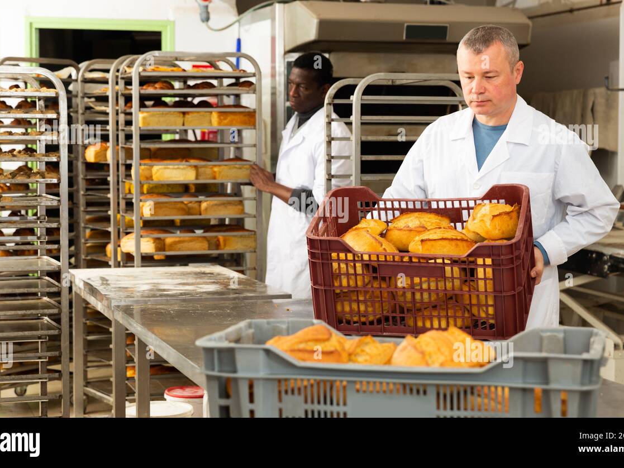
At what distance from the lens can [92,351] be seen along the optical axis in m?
5.65

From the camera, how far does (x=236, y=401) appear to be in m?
1.28

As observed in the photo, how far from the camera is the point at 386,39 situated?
16.8ft

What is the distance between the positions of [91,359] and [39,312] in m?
1.20

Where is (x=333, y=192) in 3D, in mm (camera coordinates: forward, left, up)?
(2088, -52, 102)

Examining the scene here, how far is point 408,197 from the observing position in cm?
264

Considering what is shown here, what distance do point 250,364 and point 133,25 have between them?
5702 millimetres

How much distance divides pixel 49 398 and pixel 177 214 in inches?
45.4

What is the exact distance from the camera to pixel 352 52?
5194 mm

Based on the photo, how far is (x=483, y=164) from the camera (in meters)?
2.47

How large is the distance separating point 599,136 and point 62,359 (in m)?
3.51

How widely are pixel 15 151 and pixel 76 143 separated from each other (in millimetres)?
793

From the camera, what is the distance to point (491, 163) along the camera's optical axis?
244cm

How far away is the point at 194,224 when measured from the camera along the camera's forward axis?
491 centimetres

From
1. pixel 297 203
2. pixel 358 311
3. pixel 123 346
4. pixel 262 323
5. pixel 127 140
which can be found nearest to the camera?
pixel 262 323

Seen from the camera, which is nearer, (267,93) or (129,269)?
(129,269)

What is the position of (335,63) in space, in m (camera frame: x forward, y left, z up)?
(5.14, -0.14, 1.03)

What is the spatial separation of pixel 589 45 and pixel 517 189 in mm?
4100

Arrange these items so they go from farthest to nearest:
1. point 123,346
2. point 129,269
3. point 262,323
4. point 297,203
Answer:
1. point 297,203
2. point 129,269
3. point 123,346
4. point 262,323

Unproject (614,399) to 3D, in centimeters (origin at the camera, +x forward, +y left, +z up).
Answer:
(162, -58, -32)

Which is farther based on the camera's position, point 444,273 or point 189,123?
point 189,123

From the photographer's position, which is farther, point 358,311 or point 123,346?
point 123,346

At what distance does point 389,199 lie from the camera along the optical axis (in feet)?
6.94
